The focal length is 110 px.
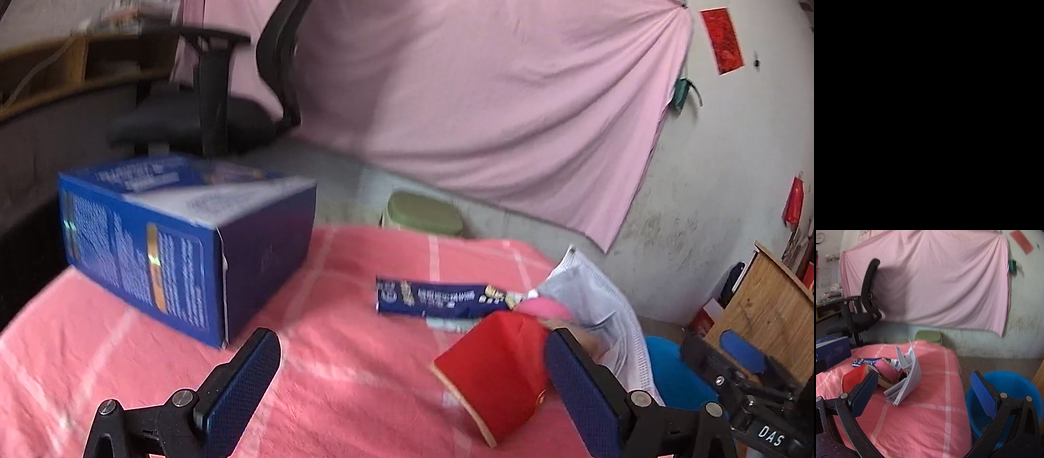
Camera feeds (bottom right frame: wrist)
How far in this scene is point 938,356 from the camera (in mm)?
313

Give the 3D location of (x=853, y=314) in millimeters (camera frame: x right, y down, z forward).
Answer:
(-784, -300, 869)

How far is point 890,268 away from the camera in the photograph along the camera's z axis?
2.716 ft

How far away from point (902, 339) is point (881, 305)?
461 mm

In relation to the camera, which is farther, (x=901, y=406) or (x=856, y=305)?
(x=856, y=305)

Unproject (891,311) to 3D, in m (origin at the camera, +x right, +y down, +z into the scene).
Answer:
(-0.398, -0.334, 1.032)

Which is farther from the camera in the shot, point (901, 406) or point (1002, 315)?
point (1002, 315)

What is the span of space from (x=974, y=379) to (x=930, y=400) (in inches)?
4.29

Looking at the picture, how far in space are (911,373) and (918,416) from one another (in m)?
0.075

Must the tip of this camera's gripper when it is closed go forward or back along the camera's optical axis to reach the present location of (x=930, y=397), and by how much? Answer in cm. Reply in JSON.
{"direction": "forward", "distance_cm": 5.2}

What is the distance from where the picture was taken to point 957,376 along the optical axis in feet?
0.810

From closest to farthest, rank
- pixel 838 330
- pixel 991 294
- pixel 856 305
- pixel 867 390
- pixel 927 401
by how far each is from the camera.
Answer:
pixel 867 390, pixel 927 401, pixel 838 330, pixel 991 294, pixel 856 305

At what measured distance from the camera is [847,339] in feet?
0.965

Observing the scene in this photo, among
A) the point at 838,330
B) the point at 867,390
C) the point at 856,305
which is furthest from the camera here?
the point at 856,305

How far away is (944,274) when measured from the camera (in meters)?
0.825

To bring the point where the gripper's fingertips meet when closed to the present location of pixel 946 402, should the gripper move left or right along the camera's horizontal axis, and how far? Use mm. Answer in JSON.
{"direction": "right", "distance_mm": 38}

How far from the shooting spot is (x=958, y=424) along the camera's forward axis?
133 millimetres

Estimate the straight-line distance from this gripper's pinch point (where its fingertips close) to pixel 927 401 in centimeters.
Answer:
8.1

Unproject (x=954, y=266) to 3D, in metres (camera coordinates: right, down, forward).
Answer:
(0.237, -0.699, 0.779)

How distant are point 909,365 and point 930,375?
6.7 centimetres

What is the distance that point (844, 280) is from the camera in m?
0.823

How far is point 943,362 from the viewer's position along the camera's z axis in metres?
0.292

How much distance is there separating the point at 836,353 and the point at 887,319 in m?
0.893

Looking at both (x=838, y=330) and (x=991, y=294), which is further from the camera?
(x=991, y=294)

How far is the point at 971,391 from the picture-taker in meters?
0.261

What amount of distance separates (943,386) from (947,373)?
4.5 cm

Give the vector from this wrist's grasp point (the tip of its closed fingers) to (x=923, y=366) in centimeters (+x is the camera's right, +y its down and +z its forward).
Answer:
(-0.8, 2.4, 14.1)
